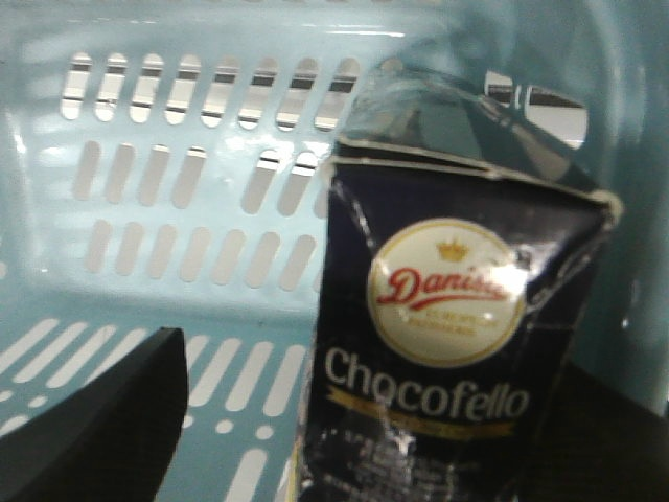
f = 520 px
Which direction, up or down in its own view, must the hand go to point right at the cookies located at x=450, y=357? The answer is up.
Align with the cookies located at x=450, y=357: left or right? I'd say right.
